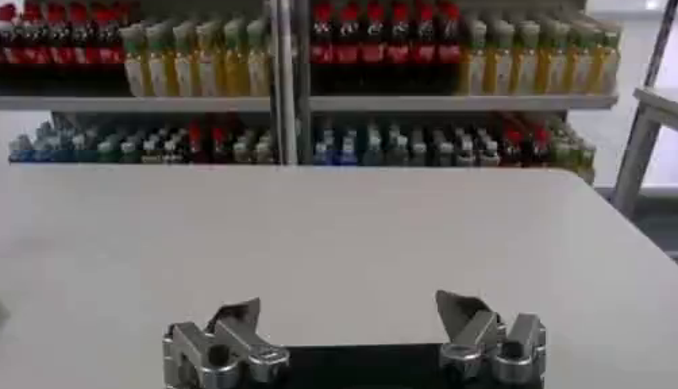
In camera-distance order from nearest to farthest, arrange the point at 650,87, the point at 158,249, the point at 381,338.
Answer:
the point at 381,338 → the point at 158,249 → the point at 650,87

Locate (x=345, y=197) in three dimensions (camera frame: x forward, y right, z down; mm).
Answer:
(560, 7, 5)

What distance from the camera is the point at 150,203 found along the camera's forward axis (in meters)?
0.55

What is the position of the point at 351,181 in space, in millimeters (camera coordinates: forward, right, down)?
(604, 17, -17)

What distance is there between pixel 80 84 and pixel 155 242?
1.12 metres

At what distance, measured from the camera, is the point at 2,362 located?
31.5cm

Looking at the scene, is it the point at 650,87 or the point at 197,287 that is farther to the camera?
the point at 650,87

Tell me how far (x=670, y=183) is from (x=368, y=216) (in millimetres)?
2177

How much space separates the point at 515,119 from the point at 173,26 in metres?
1.11

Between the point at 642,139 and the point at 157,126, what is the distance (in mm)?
1486

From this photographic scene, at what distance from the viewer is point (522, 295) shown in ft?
1.26

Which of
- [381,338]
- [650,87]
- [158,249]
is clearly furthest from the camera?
[650,87]

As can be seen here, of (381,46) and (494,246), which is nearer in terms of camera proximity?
(494,246)

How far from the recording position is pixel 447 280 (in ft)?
1.33

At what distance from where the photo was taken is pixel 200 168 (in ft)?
2.13

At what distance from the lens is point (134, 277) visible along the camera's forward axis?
40.8cm

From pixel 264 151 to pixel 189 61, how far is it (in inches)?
13.05

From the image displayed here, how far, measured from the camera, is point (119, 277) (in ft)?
1.34

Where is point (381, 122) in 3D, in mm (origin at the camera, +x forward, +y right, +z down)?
(1526, 143, -243)

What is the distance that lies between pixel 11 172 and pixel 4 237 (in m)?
0.21

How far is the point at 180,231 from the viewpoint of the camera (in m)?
0.49

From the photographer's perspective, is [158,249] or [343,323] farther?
[158,249]

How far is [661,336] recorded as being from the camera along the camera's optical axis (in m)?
0.34
